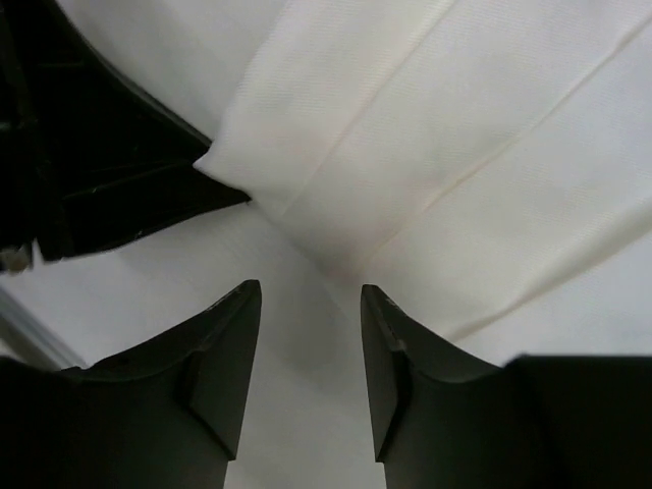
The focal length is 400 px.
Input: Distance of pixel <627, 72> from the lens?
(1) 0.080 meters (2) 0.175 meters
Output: (2) 0.175 meters
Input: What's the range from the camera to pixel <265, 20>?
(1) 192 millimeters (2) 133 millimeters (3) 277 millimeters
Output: (1) 192 millimeters
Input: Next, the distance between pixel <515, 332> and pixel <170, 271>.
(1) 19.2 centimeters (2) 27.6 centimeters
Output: (1) 19.2 centimeters
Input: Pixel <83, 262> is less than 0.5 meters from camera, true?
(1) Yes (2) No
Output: (1) Yes
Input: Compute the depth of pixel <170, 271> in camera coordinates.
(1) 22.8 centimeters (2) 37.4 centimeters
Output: (1) 22.8 centimeters
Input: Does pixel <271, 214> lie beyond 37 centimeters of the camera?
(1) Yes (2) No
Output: (2) No
